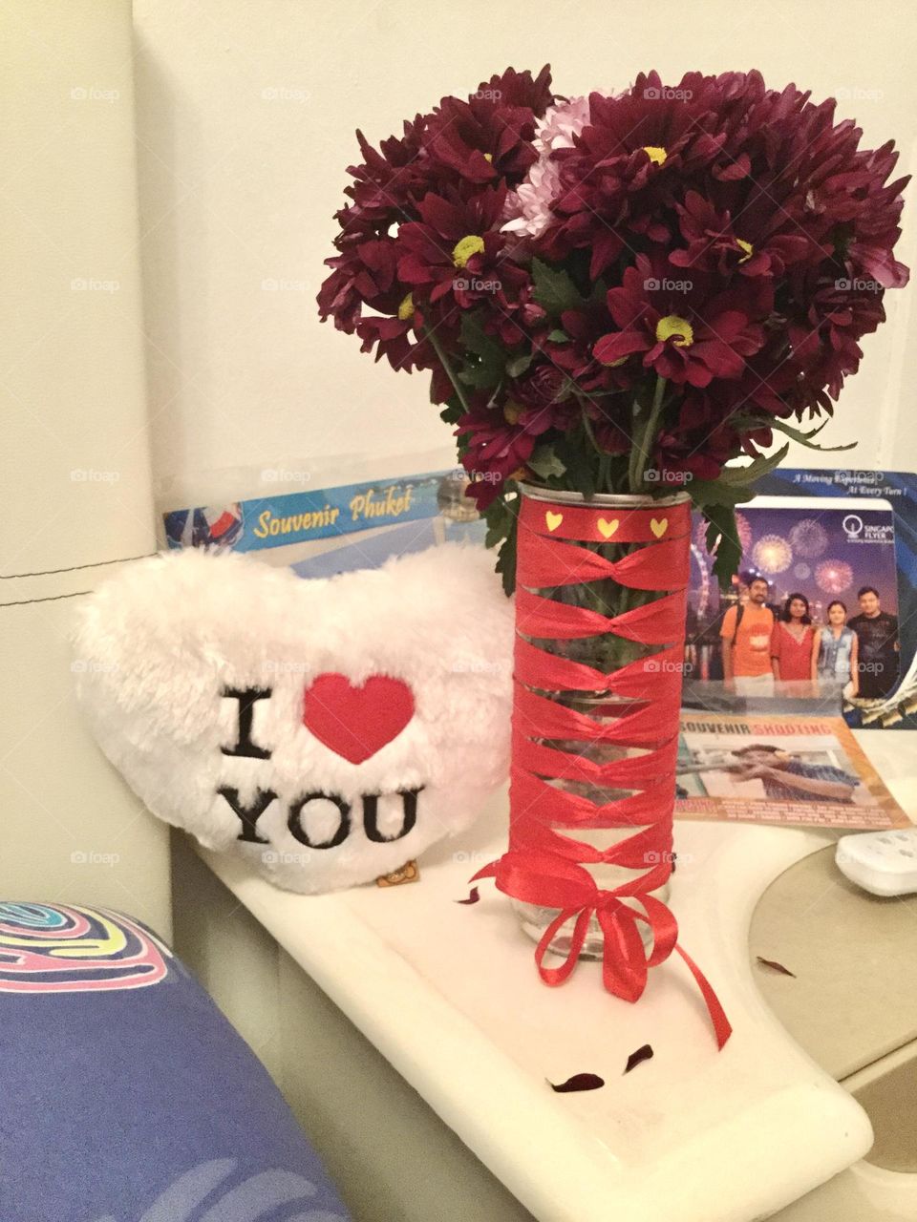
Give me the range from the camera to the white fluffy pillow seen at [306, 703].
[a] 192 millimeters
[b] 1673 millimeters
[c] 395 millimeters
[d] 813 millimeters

d

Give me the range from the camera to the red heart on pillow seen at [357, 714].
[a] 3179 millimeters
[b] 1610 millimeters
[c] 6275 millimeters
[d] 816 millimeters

d

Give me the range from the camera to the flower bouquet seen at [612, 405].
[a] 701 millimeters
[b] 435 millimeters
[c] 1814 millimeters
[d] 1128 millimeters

a

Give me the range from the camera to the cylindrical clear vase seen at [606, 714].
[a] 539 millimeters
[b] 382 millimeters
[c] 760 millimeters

c

